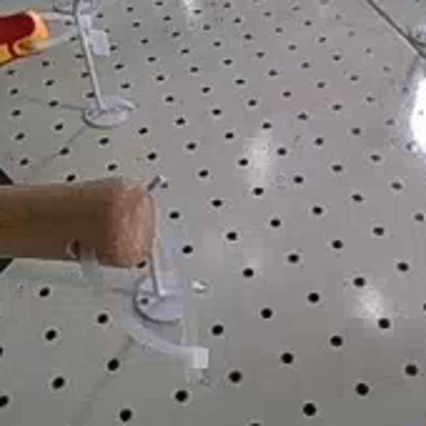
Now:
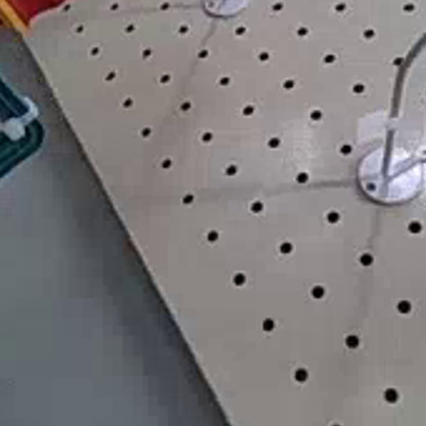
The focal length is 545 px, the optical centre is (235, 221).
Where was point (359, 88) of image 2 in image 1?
[175, 215]
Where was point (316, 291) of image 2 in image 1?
[57, 382]
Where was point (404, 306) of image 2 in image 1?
[127, 416]
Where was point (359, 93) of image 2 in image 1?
[174, 219]
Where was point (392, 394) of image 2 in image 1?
out of view
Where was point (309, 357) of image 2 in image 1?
out of view
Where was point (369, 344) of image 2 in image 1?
out of view
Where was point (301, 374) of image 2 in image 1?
out of view
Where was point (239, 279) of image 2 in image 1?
out of view
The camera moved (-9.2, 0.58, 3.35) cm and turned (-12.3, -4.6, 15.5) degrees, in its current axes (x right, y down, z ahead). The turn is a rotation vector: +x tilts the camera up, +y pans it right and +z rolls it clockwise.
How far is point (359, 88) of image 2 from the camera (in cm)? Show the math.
Match in image 1: (175, 215)
Lens distortion: small
With the camera's turn undone = (175, 215) rotated by (12.3, 4.6, -15.5) degrees = (202, 108)
Shift in x = 202 - 359 = -157 px
Pixels from centre = 202 - 235 = -33 px
Depth = (focal length * move right - pixels from centre * move ahead) / shift = (545 * (-9.2) - (-33) * 3.35) / (-157) = (-5014 - (-110.55)) / (-157) = -4903.45 / (-157) = 31.2 cm
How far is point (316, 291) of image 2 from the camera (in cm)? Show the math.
Match in image 1: (57, 382)
Lens distortion: small
With the camera's turn undone = (57, 382) rotated by (12.3, 4.6, -15.5) degrees = (142, 293)
Shift in x = 142 - 316 = -174 px
Pixels from centre = 142 - 235 = -93 px
Depth = (focal length * move right - pixels from centre * move ahead) / shift = (545 * (-9.2) - (-93) * 3.35) / (-174) = (-5014 - (-311.55)) / (-174) = -4702.45 / (-174) = 27.0 cm
